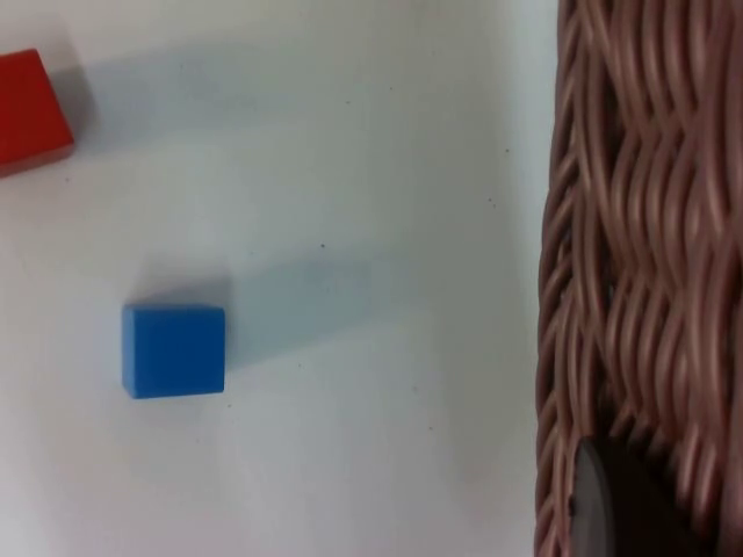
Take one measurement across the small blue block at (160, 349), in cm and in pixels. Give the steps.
Physical span ≈ 3.4 cm
Edge pixels: (122, 349), (225, 349)
Apparent span = 225 − 122 = 103 px
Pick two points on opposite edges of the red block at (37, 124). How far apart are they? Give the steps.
Physical span ≈ 3.5 cm
Edge pixels: (37, 50), (37, 166)
Apparent span = 166 − 50 = 116 px
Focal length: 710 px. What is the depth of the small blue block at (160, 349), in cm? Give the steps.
Distance from the camera = focal length × physical span / apparent span = 710 × 3.4 / 103 = 23.4 cm
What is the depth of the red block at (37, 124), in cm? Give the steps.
Distance from the camera = focal length × physical span / apparent span = 710 × 3.5 / 116 = 21.4 cm
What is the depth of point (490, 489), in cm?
31.7
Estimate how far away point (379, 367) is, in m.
0.293
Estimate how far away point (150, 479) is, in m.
0.253
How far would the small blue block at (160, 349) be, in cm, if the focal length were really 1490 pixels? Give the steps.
Distance from the camera = focal length × physical span / apparent span = 1490 × 3.4 / 103 = 49.2 cm
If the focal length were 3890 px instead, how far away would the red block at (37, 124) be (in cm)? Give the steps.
Distance from the camera = focal length × physical span / apparent span = 3890 × 3.5 / 116 = 117.4 cm
